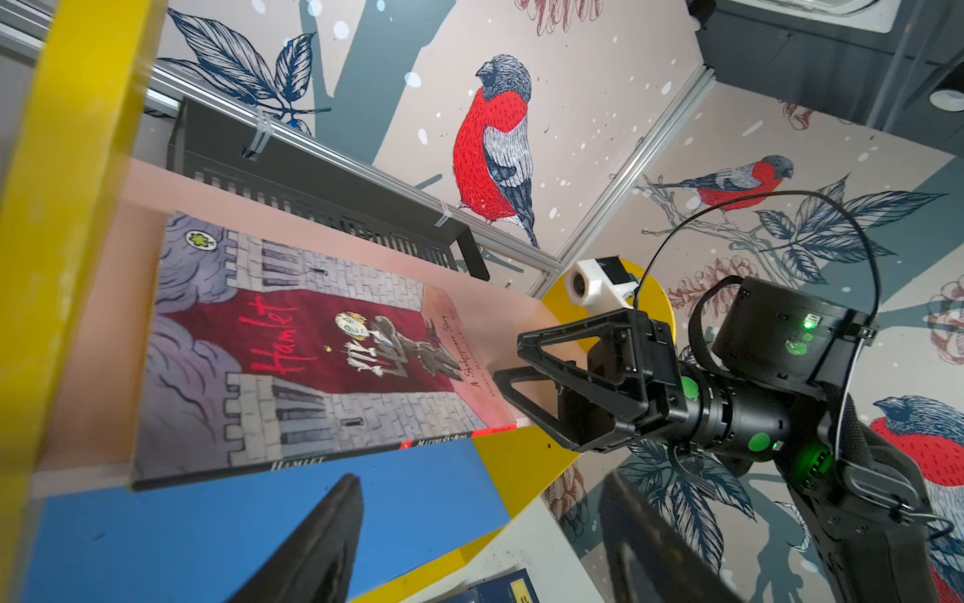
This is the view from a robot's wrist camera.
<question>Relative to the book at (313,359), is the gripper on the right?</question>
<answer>Yes</answer>
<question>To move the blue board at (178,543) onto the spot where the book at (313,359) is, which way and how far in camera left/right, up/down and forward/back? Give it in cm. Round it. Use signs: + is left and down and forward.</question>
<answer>[-18, -17, -12]</answer>
